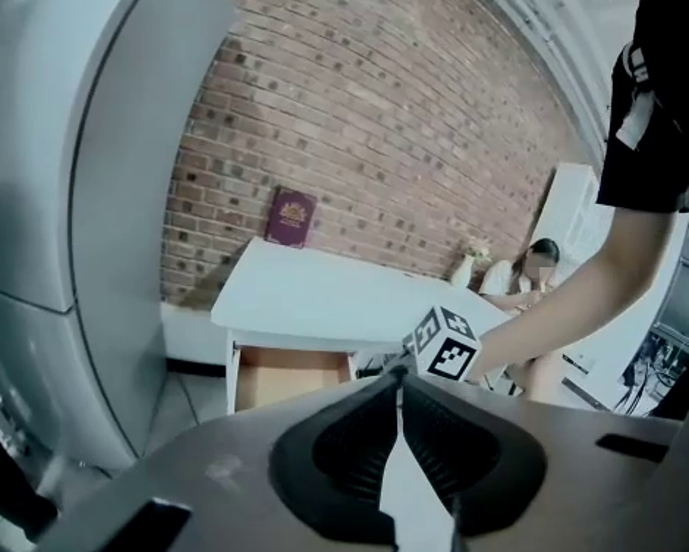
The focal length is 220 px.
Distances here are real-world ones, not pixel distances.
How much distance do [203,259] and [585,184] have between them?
2250 millimetres

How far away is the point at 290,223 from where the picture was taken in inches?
33.67

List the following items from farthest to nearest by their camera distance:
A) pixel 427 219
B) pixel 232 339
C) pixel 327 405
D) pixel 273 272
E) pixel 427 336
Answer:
pixel 427 219 > pixel 273 272 > pixel 232 339 > pixel 427 336 > pixel 327 405

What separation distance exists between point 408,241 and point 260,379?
86.5cm

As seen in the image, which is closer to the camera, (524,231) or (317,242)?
(317,242)

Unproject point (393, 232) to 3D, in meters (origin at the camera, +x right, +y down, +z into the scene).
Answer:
(0.230, -0.208, 1.026)

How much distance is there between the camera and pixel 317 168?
0.831 metres

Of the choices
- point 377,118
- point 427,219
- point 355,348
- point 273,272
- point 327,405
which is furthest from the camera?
point 427,219

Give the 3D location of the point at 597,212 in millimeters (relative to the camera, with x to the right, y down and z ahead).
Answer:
(2078, -536, 1067)

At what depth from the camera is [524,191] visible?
1133 millimetres

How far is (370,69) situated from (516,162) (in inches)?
41.47

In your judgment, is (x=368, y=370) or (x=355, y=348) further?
(x=368, y=370)

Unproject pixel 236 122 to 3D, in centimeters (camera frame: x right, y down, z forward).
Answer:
(-41.1, -53.7, 69.0)

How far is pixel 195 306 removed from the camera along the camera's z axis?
36.25 inches

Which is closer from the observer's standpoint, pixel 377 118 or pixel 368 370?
pixel 377 118

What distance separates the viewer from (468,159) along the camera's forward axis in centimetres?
95.5

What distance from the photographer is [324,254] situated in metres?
0.950

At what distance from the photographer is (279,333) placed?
1.334 feet

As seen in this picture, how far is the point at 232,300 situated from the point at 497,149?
1.435m

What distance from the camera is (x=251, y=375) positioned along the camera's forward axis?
551 mm

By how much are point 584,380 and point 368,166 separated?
2720mm

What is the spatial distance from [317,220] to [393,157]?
0.430 m

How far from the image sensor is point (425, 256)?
3.712ft
